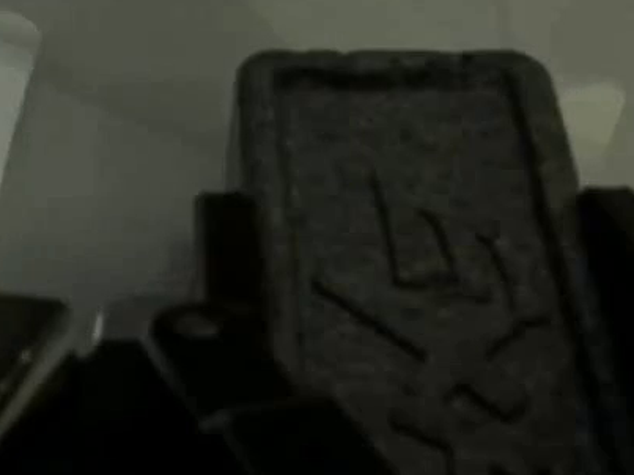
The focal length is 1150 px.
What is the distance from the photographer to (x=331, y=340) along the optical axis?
15.3cm

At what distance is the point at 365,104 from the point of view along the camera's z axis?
17.8 cm

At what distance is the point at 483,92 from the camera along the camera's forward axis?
184mm

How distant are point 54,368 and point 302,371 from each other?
42 millimetres

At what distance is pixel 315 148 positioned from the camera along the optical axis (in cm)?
17.2

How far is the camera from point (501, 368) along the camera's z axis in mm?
154

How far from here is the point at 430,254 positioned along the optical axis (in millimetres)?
163

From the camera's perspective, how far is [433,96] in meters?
0.181

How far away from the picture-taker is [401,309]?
0.515ft

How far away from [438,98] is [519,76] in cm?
1.3

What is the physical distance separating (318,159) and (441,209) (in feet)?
0.063

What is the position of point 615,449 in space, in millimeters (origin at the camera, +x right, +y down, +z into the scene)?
(36, 26, 148)

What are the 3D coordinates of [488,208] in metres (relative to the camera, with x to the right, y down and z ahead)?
(0.025, -0.004, 0.170)

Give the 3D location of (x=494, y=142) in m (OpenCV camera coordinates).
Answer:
(0.027, -0.015, 0.178)

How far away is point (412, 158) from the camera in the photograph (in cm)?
17.3
